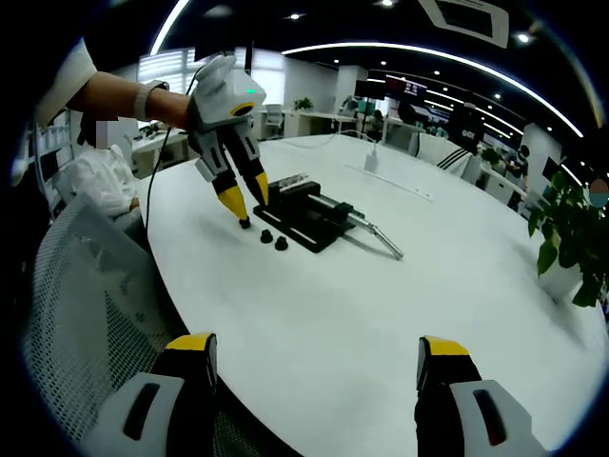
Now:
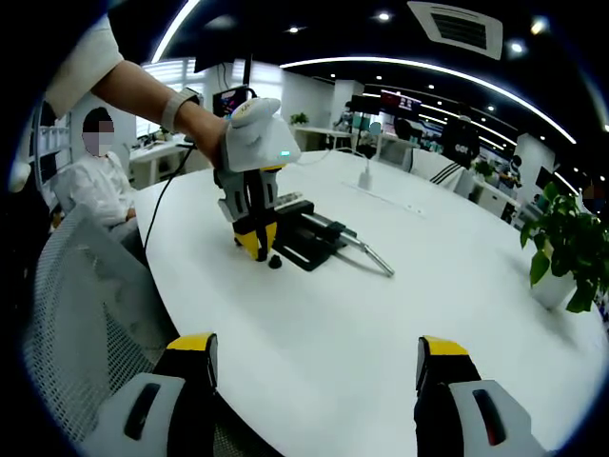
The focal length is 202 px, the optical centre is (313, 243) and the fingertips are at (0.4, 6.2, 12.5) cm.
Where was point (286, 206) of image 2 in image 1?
[292, 187]
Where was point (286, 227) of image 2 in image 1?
[293, 208]
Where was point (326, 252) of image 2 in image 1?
[334, 234]
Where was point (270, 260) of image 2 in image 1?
[276, 242]
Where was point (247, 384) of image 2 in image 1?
[252, 372]
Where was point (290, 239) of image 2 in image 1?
[297, 220]
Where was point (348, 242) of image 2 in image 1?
[356, 223]
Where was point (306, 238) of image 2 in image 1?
[313, 219]
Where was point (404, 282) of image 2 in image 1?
[413, 266]
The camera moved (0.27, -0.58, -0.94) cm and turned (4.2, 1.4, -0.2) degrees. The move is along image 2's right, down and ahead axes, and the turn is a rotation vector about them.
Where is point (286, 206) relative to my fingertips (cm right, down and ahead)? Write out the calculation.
Match in image 1: (292, 187)
Lens distortion: small
With the camera's turn undone = (292, 187) rotated by (-4.2, -1.4, 0.2) degrees = (288, 202)
Shift in y = 202 − 206 = -4 px, too small to triangulate
Depth ≈ 33.6 cm
Right of the camera ≈ -4.5 cm
Down from the camera ≈ -6.4 cm
Offset = (right, down, depth) − fingertips = (-4.5, -6.4, 33.6) − (0.4, 6.2, 12.5) = (-4.9, -12.6, 21.1) cm
Is that point where the fingertips would close? no
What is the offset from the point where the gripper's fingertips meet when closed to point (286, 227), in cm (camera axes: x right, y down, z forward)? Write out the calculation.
Match in image 1: (293, 208)
Lens distortion: small
With the camera's turn undone = (293, 208) rotated by (-4.2, -1.4, 0.2) degrees = (288, 223)
Shift in y = 223 − 227 = -4 px, too small to triangulate
Depth ≈ 31.7 cm
Right of the camera = (x − centre x) × depth / focal length = (286 − 313) × 31.7 / 202 = -4.2 cm
Down from the camera = (y − centre y) × depth / focal length = (227 − 243) × 31.7 / 202 = -2.5 cm
Offset = (right, down, depth) − fingertips = (-4.2, -2.5, 31.7) − (0.4, 6.2, 12.5) = (-4.6, -8.7, 19.2) cm
Is that point where the fingertips would close? no
